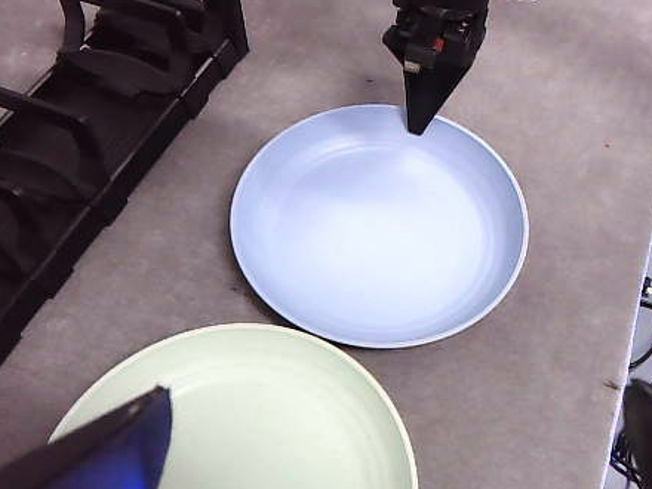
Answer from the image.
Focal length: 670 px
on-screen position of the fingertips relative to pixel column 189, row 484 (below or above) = above
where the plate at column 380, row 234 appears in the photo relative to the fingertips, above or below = above
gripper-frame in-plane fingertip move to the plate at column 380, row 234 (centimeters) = left 1.4; down 7.0
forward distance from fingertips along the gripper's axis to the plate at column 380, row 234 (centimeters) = 33.5
